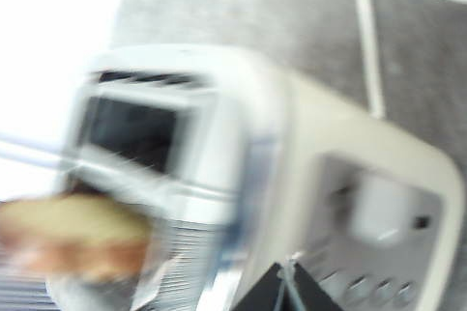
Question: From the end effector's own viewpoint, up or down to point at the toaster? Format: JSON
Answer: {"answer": "up"}

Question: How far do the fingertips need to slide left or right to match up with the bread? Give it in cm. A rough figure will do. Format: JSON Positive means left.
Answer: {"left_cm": 10}

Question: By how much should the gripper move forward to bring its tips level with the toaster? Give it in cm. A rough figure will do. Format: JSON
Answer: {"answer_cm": 4}

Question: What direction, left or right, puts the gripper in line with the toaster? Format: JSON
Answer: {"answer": "left"}

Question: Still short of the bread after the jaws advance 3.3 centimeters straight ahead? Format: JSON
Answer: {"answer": true}

